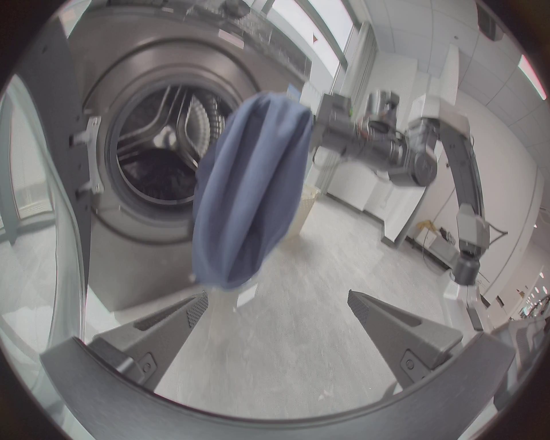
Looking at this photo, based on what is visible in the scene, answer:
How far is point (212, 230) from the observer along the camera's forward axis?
0.17 m

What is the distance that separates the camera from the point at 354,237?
1.37 metres

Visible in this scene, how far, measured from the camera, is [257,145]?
0.498 ft

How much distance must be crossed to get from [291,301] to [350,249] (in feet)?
2.54

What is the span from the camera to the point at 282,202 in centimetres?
16.9

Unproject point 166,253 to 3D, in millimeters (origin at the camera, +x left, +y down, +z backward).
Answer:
(291, 93, -342)

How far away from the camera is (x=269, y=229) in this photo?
174 millimetres

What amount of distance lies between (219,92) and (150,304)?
2.068ft

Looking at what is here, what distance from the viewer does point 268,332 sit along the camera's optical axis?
1.430 feet

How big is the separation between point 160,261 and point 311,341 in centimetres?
56.1

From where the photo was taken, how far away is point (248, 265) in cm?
17.8

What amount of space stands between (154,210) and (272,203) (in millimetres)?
298

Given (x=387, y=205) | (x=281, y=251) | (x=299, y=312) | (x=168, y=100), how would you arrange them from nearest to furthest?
(x=168, y=100), (x=299, y=312), (x=281, y=251), (x=387, y=205)

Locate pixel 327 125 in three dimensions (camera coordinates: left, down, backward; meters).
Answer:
(-0.069, -0.121, -0.167)

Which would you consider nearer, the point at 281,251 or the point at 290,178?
the point at 290,178

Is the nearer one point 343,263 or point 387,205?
point 343,263

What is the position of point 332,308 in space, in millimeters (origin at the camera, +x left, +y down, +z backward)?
(-267, 409, -590)

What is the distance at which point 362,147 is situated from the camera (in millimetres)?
174

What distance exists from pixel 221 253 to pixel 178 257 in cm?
30.8

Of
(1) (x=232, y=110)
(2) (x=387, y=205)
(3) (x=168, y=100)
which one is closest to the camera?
(1) (x=232, y=110)

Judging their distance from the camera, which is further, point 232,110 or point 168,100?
point 168,100

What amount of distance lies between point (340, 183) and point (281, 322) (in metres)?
2.40

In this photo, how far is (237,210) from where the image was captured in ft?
0.52
